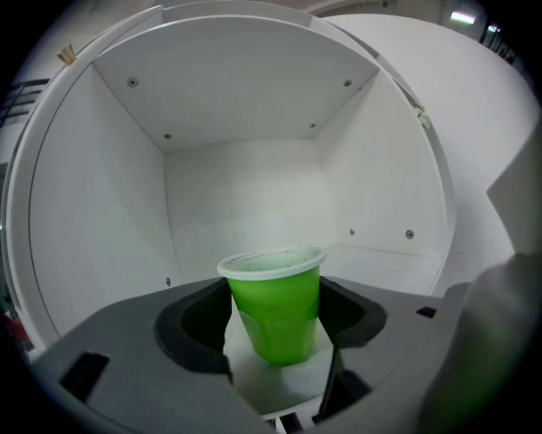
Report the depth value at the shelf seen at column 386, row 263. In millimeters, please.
155 mm
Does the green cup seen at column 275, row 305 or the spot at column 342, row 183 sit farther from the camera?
the spot at column 342, row 183
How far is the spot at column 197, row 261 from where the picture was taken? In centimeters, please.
23.7 cm
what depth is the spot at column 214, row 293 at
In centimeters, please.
6.0 cm
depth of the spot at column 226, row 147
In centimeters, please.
26.4 cm
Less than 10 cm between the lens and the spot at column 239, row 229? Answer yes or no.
no
